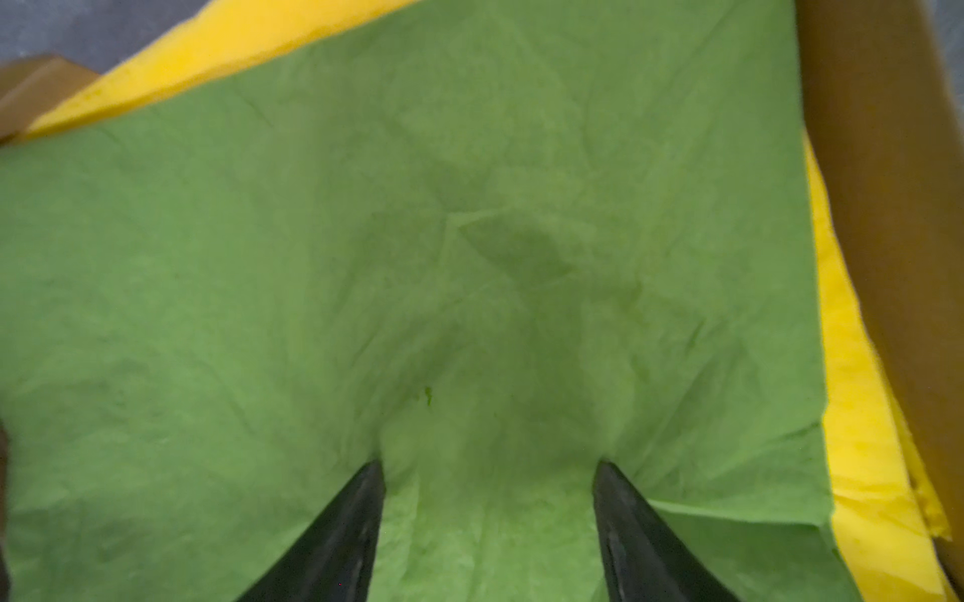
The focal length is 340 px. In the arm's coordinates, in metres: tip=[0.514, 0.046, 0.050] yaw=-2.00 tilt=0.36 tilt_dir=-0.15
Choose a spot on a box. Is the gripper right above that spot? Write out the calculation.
Box: pixel (886, 156)
Spot straight below the gripper: (483, 483)
Gap right in the image ~ 0.078 m
Gap up in the image ~ 0.077 m
Image right, in the arm's axes = (cos(yaw), sin(yaw)) = (cos(-2.00), sin(-2.00)) = (-0.416, -0.909)
Image up, in the arm's axes = (-sin(yaw), cos(yaw)) = (0.909, -0.416)
Move = gap right * image right + gap up * image up = 0.078 * (-0.416, -0.909) + 0.077 * (0.909, -0.416) = (0.038, -0.103) m
New position = tip + move = (0.514, 0.046) + (0.038, -0.103) = (0.552, -0.057) m
Distance to move = sqrt(0.038**2 + (-0.103)**2) = 0.110 m
Lined up (within 0.02 m)? 0.110 >= 0.02, so no
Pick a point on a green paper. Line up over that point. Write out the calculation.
Green paper: pixel (470, 208)
Spot straight below the gripper: (483, 483)
Gap right in the image ~ -0.002 m
Gap up in the image ~ 0.069 m
Image right, in the arm's axes = (cos(yaw), sin(yaw)) = (cos(-2.00), sin(-2.00)) = (-0.416, -0.909)
Image up, in the arm's axes = (-sin(yaw), cos(yaw)) = (0.909, -0.416)
Move = gap right * image right + gap up * image up = -0.002 * (-0.416, -0.909) + 0.069 * (0.909, -0.416) = (0.064, -0.027) m
New position = tip + move = (0.514, 0.046) + (0.064, -0.027) = (0.578, 0.019) m
Distance to move = sqrt(0.064**2 + (-0.027)**2) = 0.069 m
Lined up before moving (within 0.02 m)? 0.069 >= 0.02, so no
